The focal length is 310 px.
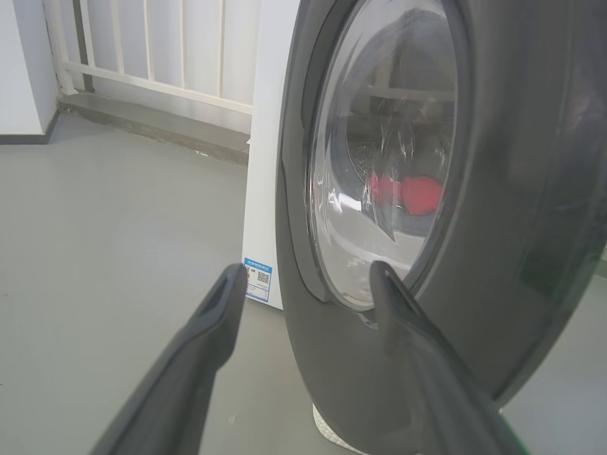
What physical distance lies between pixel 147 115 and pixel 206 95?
31.1 cm

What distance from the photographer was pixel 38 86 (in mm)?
1065

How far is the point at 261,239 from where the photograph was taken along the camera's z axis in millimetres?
648

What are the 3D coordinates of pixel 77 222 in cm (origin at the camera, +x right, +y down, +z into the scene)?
(-64.9, -1.4, 88.0)

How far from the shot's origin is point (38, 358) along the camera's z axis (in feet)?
1.858

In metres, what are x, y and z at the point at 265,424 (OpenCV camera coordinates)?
(-0.067, 0.345, 0.546)

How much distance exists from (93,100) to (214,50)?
0.656m

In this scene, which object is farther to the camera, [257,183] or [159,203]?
[159,203]

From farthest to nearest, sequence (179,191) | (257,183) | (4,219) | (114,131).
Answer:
(114,131), (179,191), (4,219), (257,183)

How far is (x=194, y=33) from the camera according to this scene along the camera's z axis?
3.487 ft

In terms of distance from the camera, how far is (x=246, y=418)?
550 mm

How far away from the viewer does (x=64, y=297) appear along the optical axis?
2.243ft

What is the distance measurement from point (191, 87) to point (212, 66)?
0.424 feet

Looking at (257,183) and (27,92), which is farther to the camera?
(27,92)

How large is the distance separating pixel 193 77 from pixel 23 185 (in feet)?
2.229

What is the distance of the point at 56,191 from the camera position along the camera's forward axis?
0.977 m

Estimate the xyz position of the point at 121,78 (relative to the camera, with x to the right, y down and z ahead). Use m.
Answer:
(-0.746, -0.611, 1.237)

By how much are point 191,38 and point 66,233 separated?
0.773 metres

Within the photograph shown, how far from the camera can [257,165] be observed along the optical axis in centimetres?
55.3

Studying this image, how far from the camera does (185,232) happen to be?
3.019 feet

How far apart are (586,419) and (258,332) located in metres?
0.721

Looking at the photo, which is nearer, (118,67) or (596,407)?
(596,407)

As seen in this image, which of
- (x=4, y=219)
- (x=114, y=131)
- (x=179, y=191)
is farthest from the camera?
(x=114, y=131)
